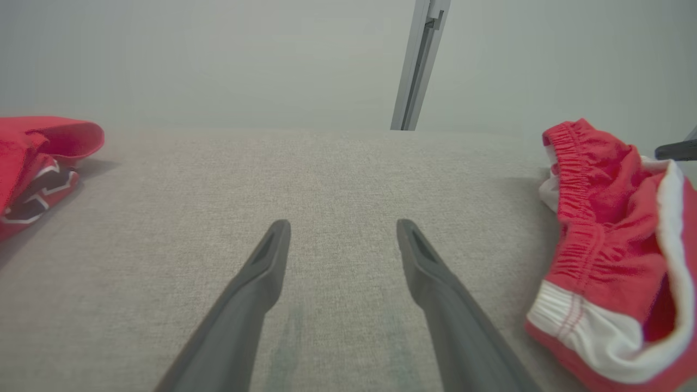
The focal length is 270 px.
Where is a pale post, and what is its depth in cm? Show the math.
Position in the image: (419, 65)
Edges: (404, 60), (432, 68)
Apparent span = √((432 - 404)² + (68 - 60)²) = 29 px
Physical span ≈ 6.8 cm
Distance from the camera = focal length × physical span / apparent span = 270 × 6.8 / 29 = 63.3 cm
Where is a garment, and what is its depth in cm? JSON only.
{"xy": [604, 251], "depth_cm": 11.6}
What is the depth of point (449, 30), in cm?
56.4
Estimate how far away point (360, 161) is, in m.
0.269
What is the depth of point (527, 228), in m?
0.199
